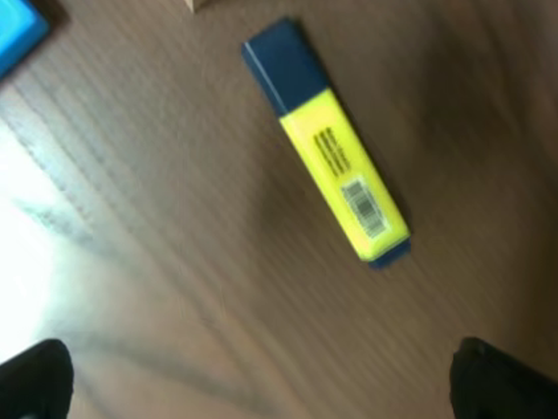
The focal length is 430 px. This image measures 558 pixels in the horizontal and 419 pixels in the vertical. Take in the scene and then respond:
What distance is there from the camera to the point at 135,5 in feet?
0.562

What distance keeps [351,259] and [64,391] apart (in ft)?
0.475

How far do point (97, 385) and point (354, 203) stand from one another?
14.6 centimetres

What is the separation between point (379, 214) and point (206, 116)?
0.087 m

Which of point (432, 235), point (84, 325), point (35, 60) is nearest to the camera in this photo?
point (35, 60)

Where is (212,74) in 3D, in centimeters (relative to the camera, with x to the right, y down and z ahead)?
(-2.8, -5.7, 18.2)

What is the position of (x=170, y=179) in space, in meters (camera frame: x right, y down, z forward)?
(-0.048, -0.013, 0.186)

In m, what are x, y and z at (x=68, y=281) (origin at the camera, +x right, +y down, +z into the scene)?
(-0.094, 0.032, 0.186)

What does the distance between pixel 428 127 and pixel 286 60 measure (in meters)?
0.077

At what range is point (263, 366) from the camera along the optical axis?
210 mm

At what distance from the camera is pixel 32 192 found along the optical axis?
0.580 ft

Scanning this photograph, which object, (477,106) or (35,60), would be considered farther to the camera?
(477,106)

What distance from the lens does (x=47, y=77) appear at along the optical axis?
170 millimetres

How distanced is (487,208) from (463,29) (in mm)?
85

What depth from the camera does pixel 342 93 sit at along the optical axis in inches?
7.62

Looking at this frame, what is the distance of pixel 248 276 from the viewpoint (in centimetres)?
20.1

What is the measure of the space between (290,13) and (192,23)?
0.136 feet

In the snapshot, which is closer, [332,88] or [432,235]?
[332,88]

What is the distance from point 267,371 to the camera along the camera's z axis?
0.693 feet

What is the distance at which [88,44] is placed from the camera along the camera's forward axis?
171 millimetres

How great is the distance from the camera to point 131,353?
0.647 feet

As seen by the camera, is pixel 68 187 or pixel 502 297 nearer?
pixel 68 187

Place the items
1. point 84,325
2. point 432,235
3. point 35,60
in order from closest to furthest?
point 35,60 → point 84,325 → point 432,235
